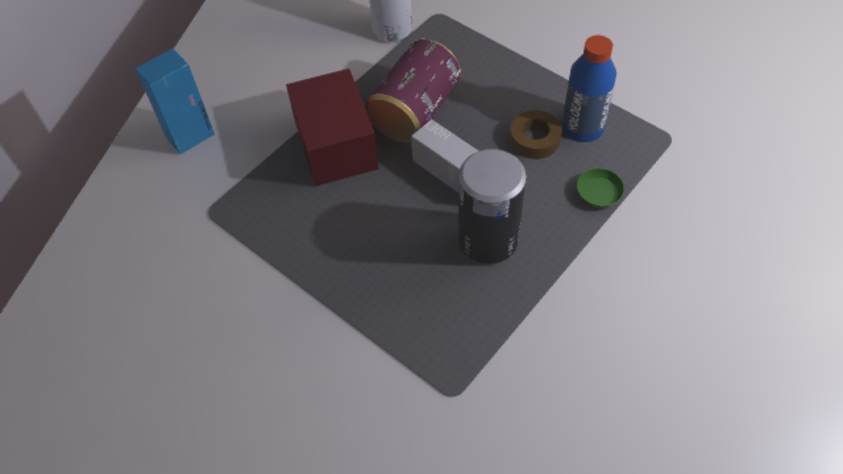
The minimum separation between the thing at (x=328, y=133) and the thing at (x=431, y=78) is 0.6 centimetres.
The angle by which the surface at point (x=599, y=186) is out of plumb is 90°.
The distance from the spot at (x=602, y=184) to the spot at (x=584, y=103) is 9.5 centimetres.
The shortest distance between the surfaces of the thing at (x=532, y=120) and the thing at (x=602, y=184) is 5.0 centimetres.
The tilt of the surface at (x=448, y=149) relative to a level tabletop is 0°.
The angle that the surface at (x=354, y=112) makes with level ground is 0°.
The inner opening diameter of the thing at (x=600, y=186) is 5.1 centimetres.
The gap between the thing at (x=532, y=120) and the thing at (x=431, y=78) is 8.4 centimetres.
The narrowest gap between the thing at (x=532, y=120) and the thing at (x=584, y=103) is 0.7 centimetres.
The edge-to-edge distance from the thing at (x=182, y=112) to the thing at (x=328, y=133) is 9.9 centimetres.
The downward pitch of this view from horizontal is 56°.
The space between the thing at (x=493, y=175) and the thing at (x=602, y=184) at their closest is 8.3 centimetres.
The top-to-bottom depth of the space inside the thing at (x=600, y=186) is 1.0 centimetres.
